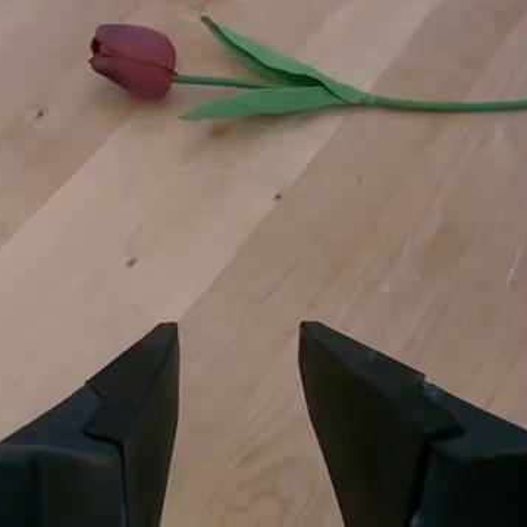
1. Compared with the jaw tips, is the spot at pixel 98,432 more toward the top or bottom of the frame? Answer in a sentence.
The spot at pixel 98,432 is closer to the bottom edge than the jaw tips.
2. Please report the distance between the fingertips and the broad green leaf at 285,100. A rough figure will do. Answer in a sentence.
Measured from the fingertips, the broad green leaf at 285,100 is 20 cm away.
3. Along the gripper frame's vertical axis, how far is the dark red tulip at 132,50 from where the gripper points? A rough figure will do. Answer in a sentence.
The up/down offset of the dark red tulip at 132,50 from the tool axis, in the end effector's frame, is 8 cm up.
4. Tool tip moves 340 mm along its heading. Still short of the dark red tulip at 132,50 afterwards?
No
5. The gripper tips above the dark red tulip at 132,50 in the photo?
No.
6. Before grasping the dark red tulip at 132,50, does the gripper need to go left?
Yes
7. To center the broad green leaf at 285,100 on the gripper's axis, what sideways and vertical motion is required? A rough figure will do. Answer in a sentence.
The alignment correction needed for the broad green leaf at 285,100 in the gripper frame is 4 cm right and 5 cm up.
